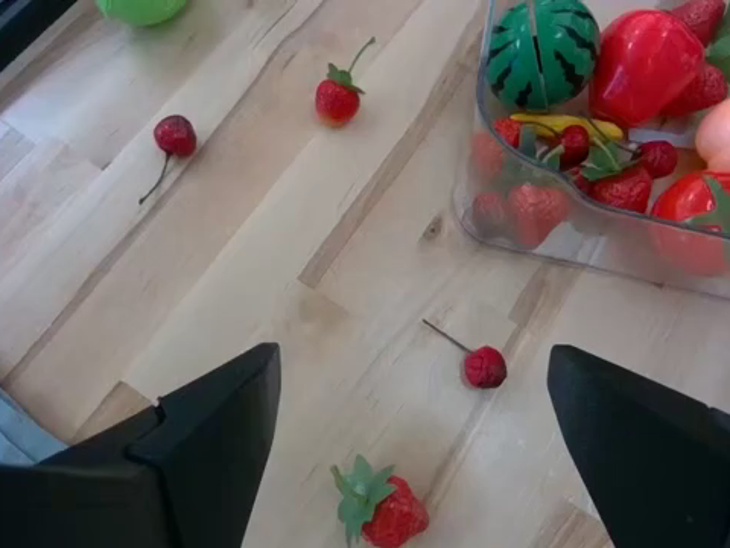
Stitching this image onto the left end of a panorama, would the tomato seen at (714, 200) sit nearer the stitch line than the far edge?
yes
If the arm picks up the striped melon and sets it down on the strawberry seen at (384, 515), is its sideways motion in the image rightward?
no
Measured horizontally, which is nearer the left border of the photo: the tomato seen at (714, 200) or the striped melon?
the striped melon
